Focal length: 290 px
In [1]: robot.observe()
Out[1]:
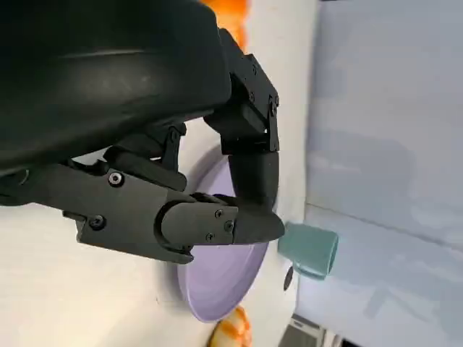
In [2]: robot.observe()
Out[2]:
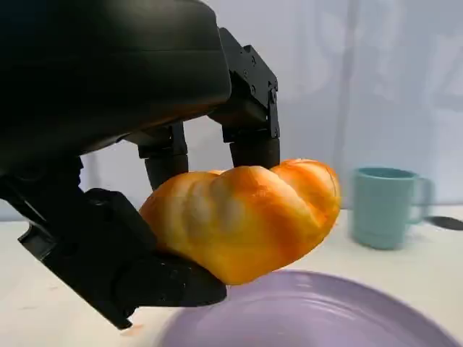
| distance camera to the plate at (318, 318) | 23.1 cm. |
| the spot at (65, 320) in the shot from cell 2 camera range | 23.6 cm. |
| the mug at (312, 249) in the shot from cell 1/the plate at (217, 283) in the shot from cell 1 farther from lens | The mug. |
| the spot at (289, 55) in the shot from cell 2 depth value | 42.8 cm. |
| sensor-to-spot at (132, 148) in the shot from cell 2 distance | 44.6 cm. |
